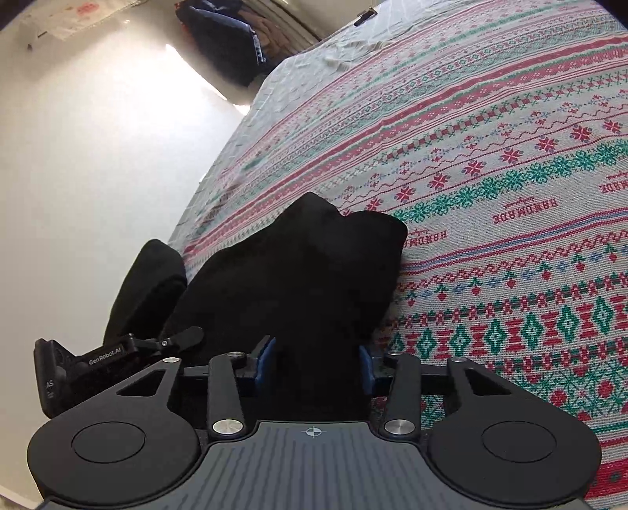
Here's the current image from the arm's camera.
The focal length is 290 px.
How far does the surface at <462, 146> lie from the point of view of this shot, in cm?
18.1

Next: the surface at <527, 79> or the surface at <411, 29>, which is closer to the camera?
surface at <527, 79>

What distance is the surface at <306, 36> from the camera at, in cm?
173.1

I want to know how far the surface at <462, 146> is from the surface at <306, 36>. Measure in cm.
233.6

